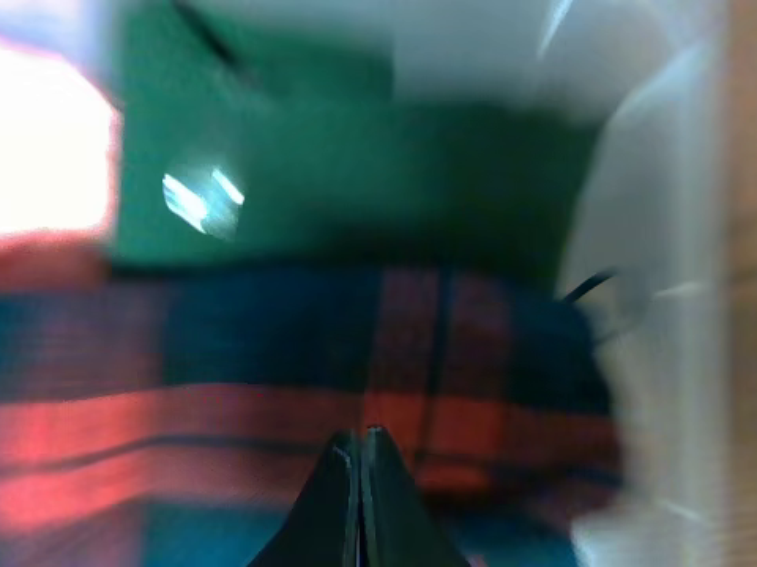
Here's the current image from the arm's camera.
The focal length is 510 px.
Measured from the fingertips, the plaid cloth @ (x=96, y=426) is 12.7 cm away.
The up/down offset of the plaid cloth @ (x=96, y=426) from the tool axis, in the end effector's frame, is 5.0 cm down.
